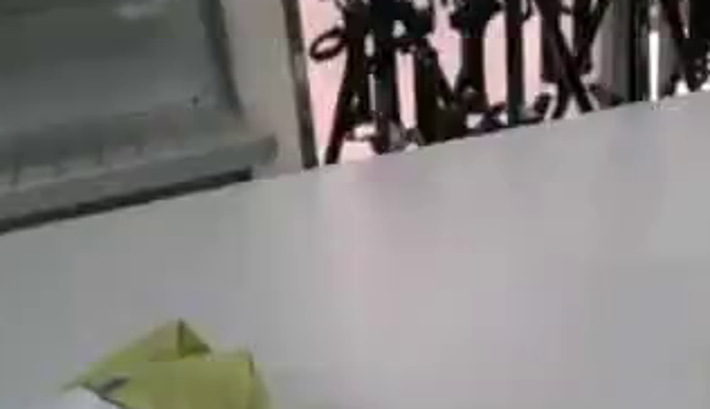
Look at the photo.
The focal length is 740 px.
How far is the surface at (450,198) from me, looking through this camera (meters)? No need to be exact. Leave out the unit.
0.51
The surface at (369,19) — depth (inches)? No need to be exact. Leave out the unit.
49
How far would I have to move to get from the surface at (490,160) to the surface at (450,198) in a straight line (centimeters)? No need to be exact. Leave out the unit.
10
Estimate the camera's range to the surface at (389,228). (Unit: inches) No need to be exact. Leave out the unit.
18
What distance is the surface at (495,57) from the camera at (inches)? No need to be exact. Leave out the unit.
54
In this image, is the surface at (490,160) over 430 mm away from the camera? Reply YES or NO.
YES
